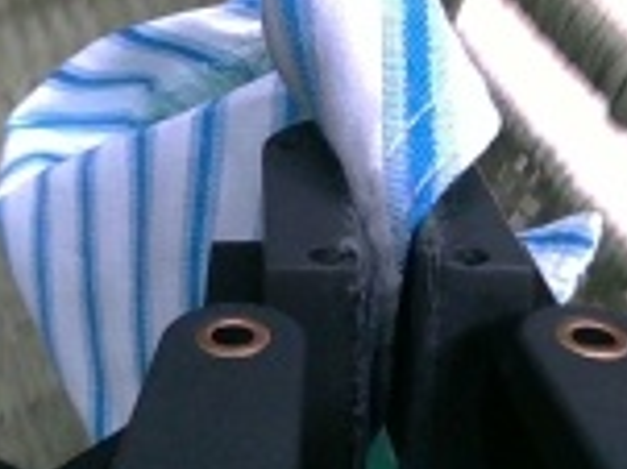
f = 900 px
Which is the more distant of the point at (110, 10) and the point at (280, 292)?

the point at (110, 10)

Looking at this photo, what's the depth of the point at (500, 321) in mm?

82 millimeters

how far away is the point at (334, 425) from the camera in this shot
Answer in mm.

84 millimeters

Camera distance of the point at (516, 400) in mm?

75 millimeters

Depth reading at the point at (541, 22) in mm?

191 millimeters

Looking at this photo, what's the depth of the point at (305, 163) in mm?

99 millimeters

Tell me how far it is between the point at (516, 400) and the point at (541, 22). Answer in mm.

134 millimeters

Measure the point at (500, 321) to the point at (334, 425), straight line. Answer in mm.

18 millimeters

